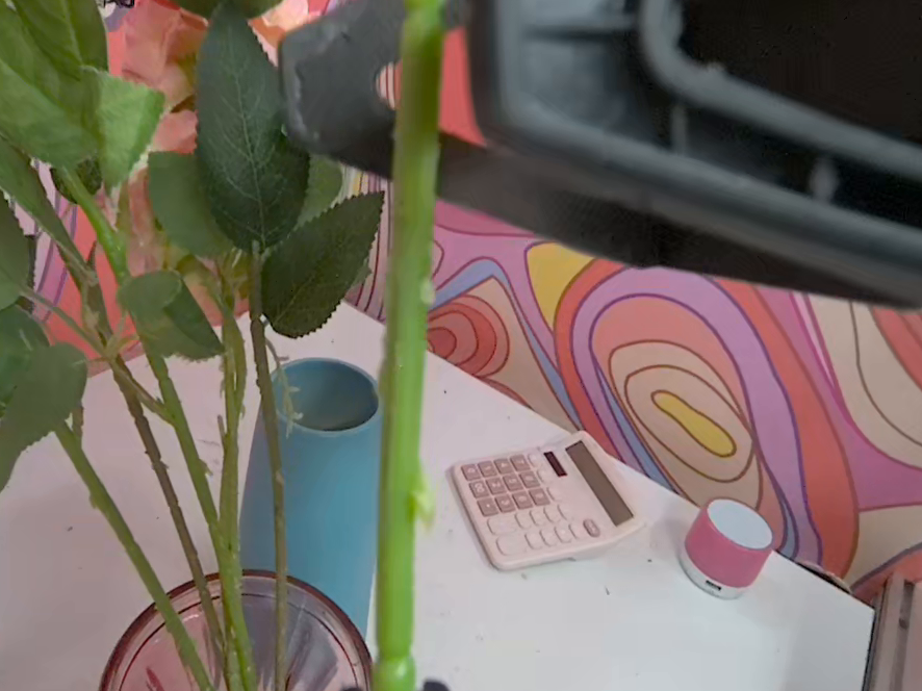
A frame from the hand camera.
1. What does the calculator @ x=543, y=495 measure across? No need to be exact.
roughly 142 mm
2. How far is the calculator @ x=543, y=495 from me, looking through this camera? No need to be exact.
roughly 645 mm
3. Which is the far one, the blue vase @ x=323, y=479 or the pink speaker @ x=728, y=544?
the pink speaker
